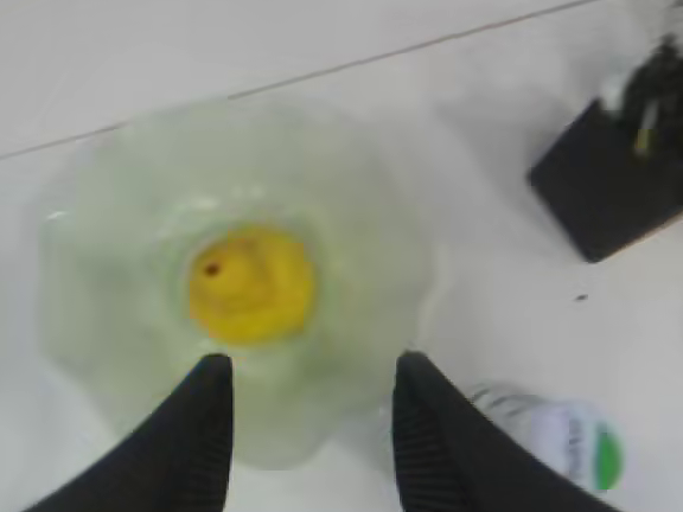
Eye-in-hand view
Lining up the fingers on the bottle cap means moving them 8.3 centimetres to the right and 5.5 centimetres down.
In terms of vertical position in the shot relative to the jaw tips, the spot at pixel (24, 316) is further up.
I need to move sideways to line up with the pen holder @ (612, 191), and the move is 17.2 centimetres to the right.
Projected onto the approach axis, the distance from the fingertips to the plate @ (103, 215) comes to 22.1 centimetres.
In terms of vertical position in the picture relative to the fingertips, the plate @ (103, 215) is further up.
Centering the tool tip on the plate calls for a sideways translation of 12.0 centimetres to the left.
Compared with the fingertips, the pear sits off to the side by 3.0 centimetres to the left.
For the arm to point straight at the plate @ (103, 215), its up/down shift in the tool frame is 3.4 centimetres down.
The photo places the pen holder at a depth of 33.4 centimetres.
